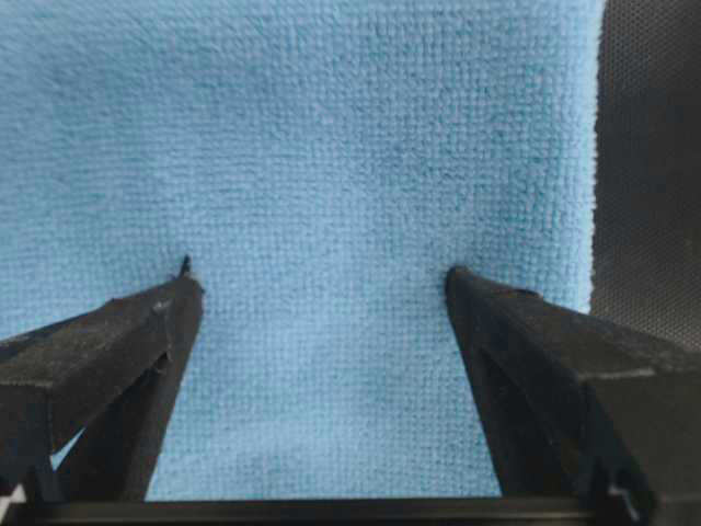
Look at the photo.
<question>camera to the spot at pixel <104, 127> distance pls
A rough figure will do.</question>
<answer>About 0.16 m from the camera.</answer>
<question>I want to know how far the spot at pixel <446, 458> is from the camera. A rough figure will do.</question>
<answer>It's about 0.17 m away.</answer>
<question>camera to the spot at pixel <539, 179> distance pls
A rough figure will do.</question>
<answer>0.16 m.</answer>
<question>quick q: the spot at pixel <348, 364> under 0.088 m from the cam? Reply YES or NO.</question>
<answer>NO.</answer>
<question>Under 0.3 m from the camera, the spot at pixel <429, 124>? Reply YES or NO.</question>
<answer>YES.</answer>
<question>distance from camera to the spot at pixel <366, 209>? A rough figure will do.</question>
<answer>The camera is 0.16 m from the spot at pixel <366, 209>.</answer>
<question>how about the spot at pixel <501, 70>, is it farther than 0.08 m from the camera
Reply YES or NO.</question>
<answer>YES.</answer>
